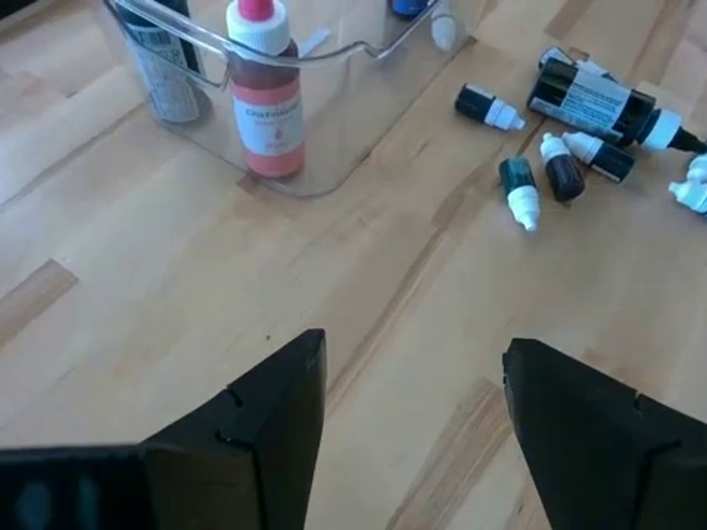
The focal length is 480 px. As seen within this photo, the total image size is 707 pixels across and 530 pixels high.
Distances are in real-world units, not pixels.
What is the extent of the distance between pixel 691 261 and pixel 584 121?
4.40 inches

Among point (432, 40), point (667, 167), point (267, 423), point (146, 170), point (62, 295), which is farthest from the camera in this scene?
point (432, 40)

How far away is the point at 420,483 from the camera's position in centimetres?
21.4

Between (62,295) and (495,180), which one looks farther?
(495,180)

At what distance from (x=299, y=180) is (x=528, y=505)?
0.701ft

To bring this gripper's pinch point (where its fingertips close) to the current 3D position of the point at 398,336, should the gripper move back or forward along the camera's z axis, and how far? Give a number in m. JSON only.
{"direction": "forward", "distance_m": 0.140}

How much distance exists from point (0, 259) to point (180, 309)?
0.102 metres

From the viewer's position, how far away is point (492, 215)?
288 mm

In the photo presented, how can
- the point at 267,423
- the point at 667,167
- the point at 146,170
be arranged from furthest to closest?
the point at 667,167, the point at 146,170, the point at 267,423

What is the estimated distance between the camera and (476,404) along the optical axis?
0.232 metres

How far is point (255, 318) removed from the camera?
25.0cm

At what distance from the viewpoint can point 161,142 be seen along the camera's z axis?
30.4 cm

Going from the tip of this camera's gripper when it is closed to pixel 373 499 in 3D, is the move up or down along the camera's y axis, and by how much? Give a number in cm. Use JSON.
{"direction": "down", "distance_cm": 8.4}

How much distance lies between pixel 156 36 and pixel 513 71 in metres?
0.249

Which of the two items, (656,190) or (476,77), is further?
(476,77)

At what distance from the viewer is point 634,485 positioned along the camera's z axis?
0.061 metres

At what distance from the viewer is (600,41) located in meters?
0.378

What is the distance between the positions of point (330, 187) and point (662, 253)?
206 millimetres

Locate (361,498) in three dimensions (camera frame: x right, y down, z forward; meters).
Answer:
(0.004, 0.104, 0.210)

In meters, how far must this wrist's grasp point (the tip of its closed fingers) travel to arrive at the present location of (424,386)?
0.135

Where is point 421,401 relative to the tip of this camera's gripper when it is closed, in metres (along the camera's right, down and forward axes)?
(0.018, 0.047, 0.124)

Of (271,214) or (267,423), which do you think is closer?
(267,423)

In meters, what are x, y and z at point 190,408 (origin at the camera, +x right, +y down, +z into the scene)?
(-0.076, 0.068, 0.227)

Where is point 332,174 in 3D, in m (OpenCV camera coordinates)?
(-0.013, -0.056, 0.298)

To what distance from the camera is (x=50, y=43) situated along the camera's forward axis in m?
0.342

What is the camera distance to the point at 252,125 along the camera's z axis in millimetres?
252

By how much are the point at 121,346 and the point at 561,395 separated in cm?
22.1
